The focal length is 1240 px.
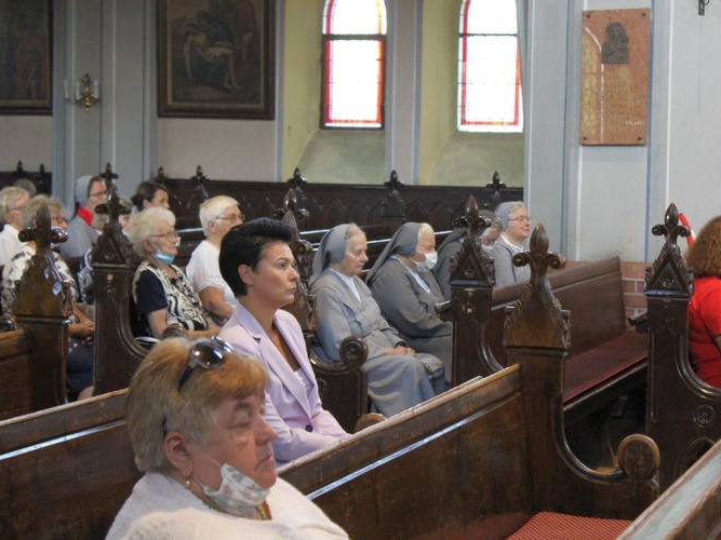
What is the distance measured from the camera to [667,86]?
728 cm

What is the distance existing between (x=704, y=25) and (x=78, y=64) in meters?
8.10

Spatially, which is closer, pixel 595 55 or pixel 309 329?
pixel 309 329

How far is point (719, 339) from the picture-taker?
5.36 metres

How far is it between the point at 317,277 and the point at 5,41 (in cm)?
914

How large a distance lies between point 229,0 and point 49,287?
939cm

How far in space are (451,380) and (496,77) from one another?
8.08m

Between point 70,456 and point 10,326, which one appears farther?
point 10,326

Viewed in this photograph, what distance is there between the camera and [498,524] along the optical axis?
3.64 meters

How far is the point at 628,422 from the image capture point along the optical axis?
22.4ft

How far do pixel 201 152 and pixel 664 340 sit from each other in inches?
353

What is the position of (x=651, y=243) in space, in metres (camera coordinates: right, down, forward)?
(1.75, -0.16, 7.42)

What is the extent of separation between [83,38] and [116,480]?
11.3 metres

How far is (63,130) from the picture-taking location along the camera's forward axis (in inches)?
536

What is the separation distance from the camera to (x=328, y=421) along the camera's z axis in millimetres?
3582

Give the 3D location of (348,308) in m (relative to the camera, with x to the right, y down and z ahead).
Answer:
(-0.06, 0.19, 6.03)

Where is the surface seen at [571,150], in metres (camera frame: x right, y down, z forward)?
(1.28, -0.72, 7.49)

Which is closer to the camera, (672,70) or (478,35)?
(672,70)

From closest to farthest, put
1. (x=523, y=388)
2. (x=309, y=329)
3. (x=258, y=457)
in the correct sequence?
(x=258, y=457) < (x=523, y=388) < (x=309, y=329)

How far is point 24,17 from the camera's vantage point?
13874mm

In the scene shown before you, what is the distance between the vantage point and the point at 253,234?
3.58 metres

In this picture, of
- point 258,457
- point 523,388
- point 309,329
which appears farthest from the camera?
point 309,329

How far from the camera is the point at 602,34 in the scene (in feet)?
24.1
